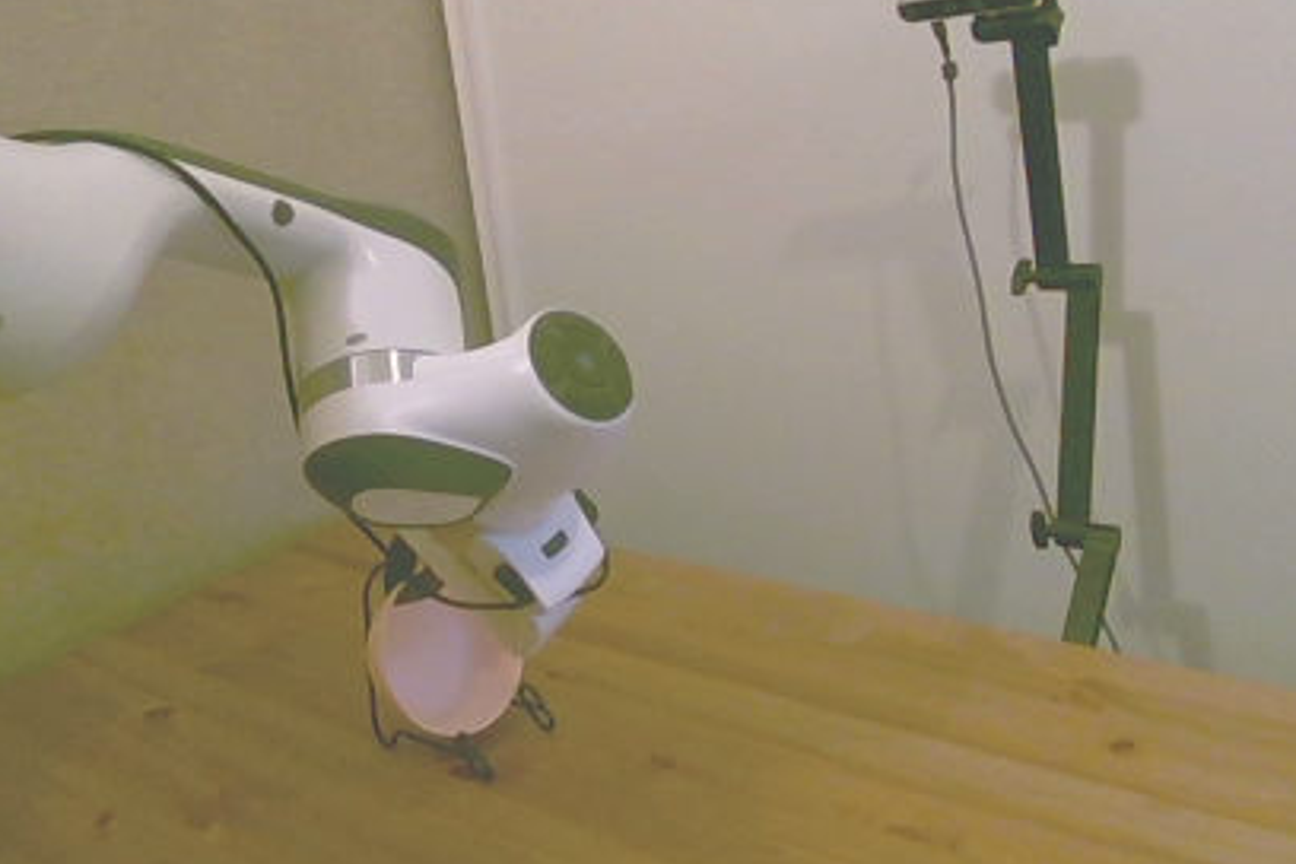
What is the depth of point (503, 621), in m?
0.820
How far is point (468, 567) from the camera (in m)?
0.814
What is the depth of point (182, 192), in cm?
58.2
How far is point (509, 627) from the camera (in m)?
0.819
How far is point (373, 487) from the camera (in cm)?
63.9
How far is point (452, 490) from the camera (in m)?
0.652
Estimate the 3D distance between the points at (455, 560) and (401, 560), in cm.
7.6
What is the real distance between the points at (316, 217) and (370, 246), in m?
0.035
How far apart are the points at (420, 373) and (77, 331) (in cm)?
19.0
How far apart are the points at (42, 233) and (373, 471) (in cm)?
21.1
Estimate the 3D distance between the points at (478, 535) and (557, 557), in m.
0.055
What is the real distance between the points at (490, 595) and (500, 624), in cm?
2.4
